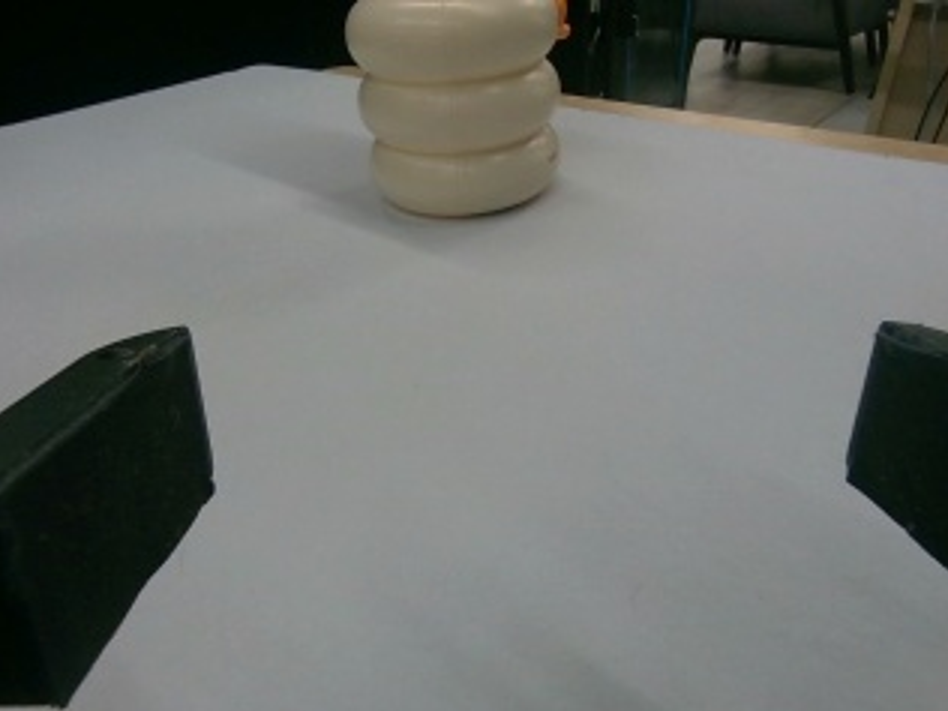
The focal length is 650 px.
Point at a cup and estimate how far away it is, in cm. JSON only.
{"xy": [460, 106], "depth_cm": 29.9}
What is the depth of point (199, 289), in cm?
29.0
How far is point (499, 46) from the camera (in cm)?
28.7
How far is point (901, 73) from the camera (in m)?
1.285
